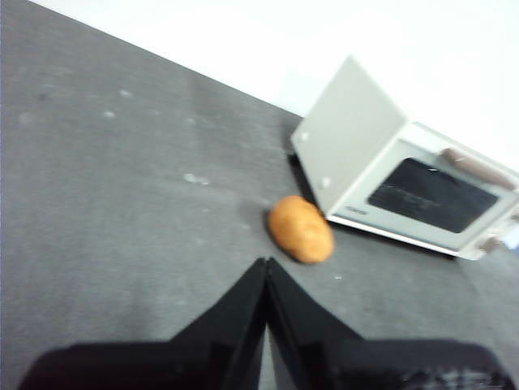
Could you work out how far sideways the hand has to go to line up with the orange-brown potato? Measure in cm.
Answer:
4.1 cm to the right or so.
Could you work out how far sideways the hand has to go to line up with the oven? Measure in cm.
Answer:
19.3 cm to the right or so.
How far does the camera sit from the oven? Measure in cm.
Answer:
Depth: 51.0 cm.
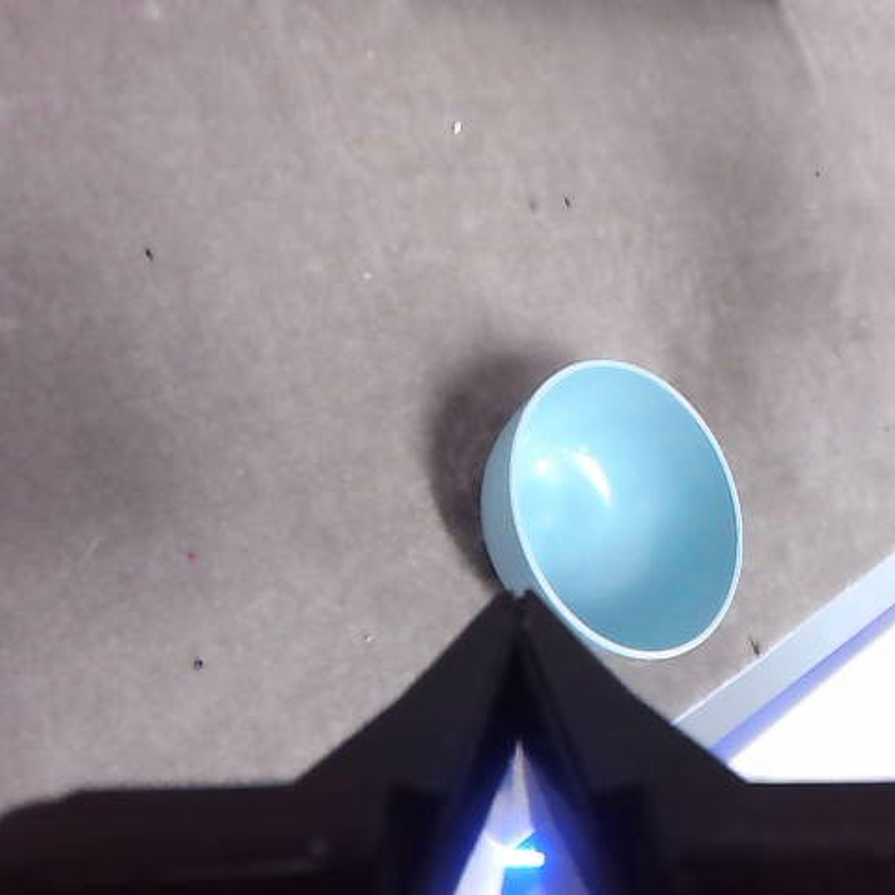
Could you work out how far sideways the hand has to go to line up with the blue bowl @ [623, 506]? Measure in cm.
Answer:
4.9 cm to the right or so.
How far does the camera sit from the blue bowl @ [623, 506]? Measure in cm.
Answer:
Depth: 38.7 cm.
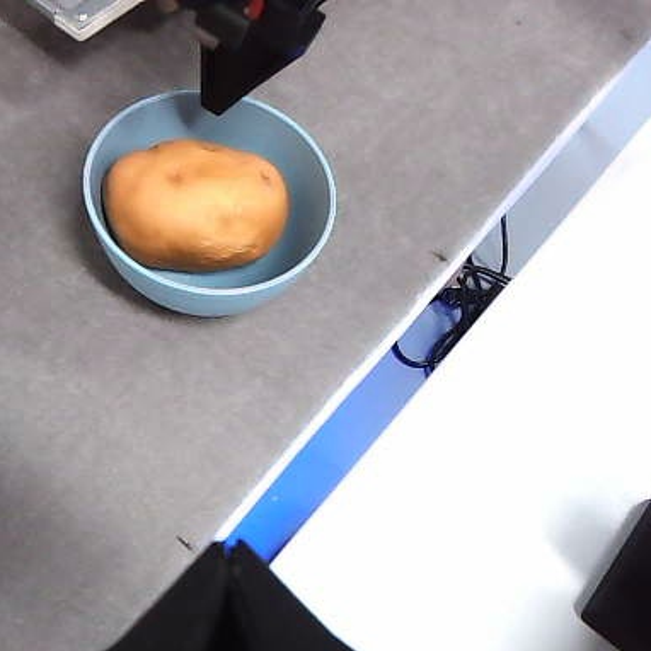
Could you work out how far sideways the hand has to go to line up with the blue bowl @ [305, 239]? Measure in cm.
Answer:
3.8 cm to the right or so.
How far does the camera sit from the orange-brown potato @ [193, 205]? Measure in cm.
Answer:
Depth: 37.1 cm.
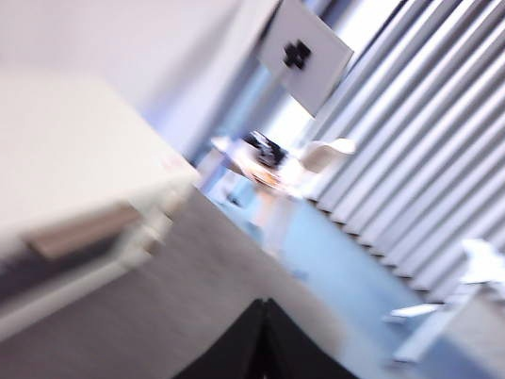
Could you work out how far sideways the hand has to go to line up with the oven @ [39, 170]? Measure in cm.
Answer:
21.6 cm to the left or so.
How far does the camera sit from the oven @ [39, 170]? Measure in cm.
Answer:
Depth: 41.3 cm.
